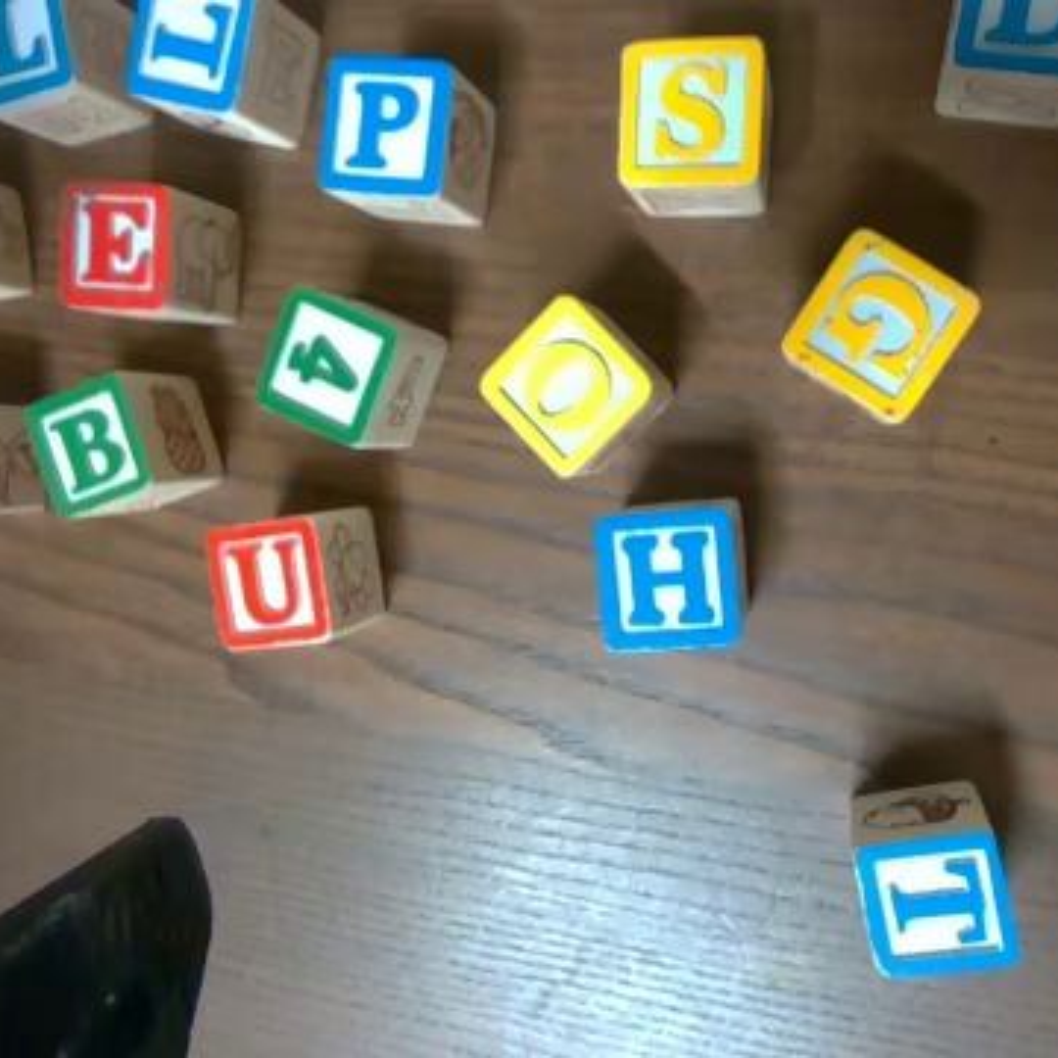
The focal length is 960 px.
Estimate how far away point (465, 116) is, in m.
0.22
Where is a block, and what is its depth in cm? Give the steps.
Pixel: (407, 145)
Edges: (325, 131), (491, 147)
Apparent size = sqrt((491 - 325)^2 + (147 - 131)^2) = 167 px
Real size: about 3.9 cm
Distance = focal length * real size / apparent size = 960 * 3.9 / 167 = 22.4 cm
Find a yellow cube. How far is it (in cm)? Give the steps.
Pixel: (889, 312)
Edges: (839, 391), (921, 262)
Apparent size = sqrt((921 - 839)^2 + (391 - 262)^2) = 153 px
Real size: about 3.0 cm
Distance = focal length * real size / apparent size = 960 * 3.0 / 153 = 18.8 cm
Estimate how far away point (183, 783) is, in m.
0.28
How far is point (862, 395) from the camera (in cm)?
19.7
